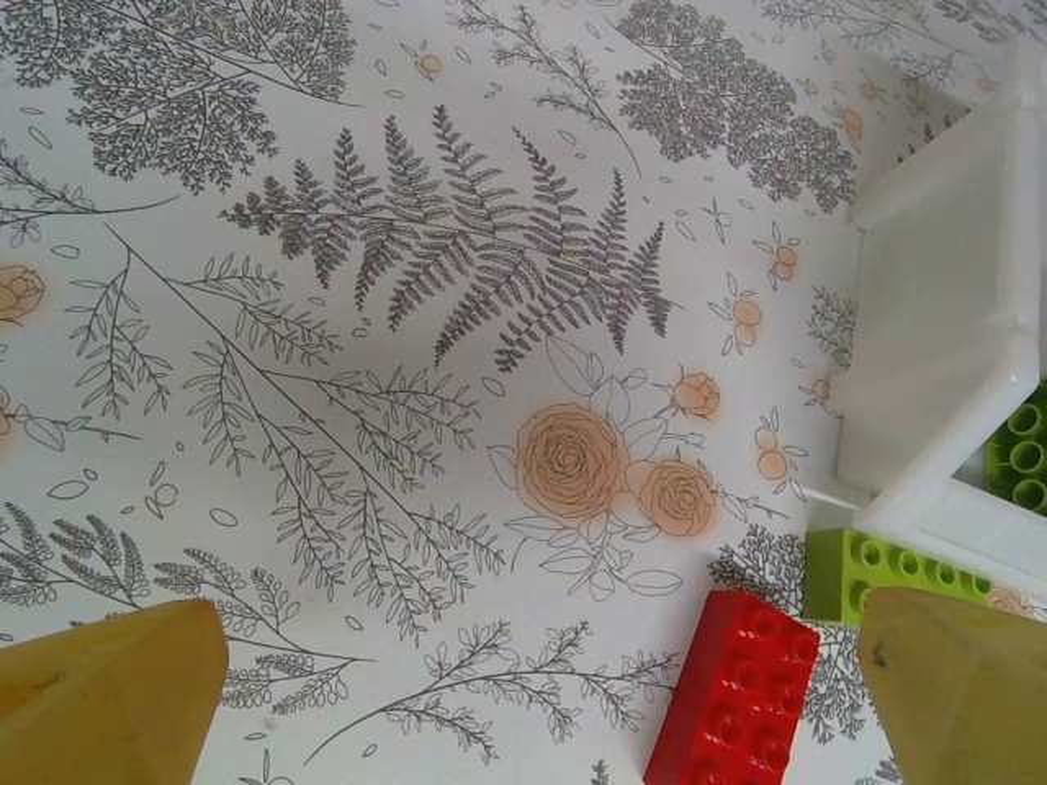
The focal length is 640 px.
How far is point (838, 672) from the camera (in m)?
0.22
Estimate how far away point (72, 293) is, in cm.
18.4
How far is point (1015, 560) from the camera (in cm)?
21.4
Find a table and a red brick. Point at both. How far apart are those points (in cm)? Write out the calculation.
Table: pixel (328, 409), depth ≈ 19.6 cm
Red brick: pixel (733, 687), depth ≈ 18.8 cm
Offset in the image plane ≈ 14.8 cm
Depth offset = 19.6 − 18.8 = 0.8 cm
Total distance = √(offset in the image plane² + depth offset²) = √(14.8² + 0.8²) = 14.8 cm
